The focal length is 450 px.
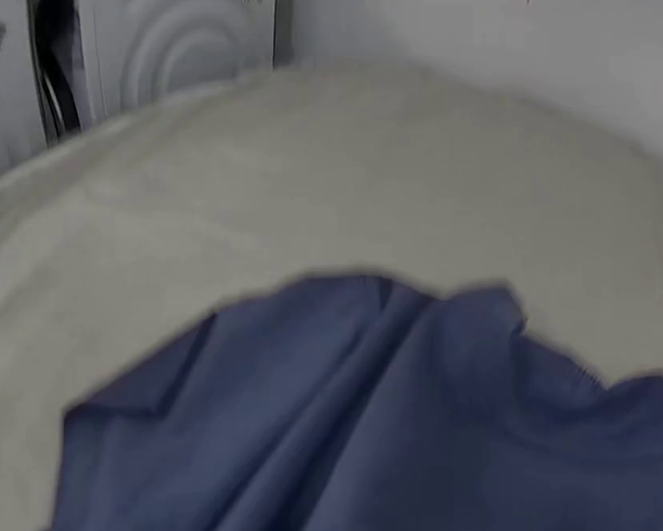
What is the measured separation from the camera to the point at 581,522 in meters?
0.169

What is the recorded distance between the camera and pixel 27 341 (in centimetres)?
28.1

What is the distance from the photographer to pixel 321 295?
301mm

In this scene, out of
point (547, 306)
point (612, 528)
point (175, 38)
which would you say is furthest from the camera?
point (175, 38)

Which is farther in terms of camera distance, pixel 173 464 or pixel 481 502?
pixel 173 464

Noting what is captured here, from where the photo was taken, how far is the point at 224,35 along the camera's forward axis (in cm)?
103.9

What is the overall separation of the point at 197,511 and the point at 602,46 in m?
1.090

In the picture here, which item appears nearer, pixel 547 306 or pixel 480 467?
pixel 480 467

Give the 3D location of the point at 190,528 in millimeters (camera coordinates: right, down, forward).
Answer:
(-68, 111, 175)

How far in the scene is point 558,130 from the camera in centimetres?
72.9

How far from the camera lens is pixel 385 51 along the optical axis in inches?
45.04

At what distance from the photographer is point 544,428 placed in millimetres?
214

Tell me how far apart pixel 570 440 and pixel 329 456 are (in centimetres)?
13.1

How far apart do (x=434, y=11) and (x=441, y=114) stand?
1.654ft

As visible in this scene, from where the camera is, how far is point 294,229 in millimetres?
389

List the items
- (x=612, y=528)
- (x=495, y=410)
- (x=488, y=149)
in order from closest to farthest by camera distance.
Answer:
(x=612, y=528) < (x=495, y=410) < (x=488, y=149)

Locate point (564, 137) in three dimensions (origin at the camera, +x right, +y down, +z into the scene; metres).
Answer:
(0.382, -0.237, 0.700)

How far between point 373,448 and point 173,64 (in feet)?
3.269

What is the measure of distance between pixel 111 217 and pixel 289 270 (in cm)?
20.2

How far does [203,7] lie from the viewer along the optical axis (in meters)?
0.946

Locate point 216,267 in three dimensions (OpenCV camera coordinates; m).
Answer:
(-0.088, -0.001, 0.346)

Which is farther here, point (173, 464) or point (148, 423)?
point (148, 423)

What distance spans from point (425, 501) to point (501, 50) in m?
1.062
